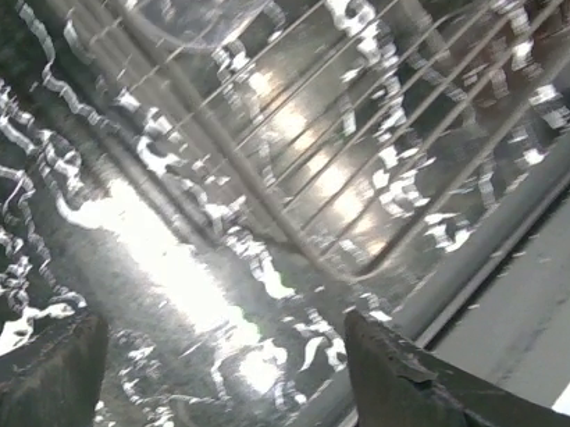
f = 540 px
the dish rack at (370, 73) depth along approach from the fingertips - 24.9cm
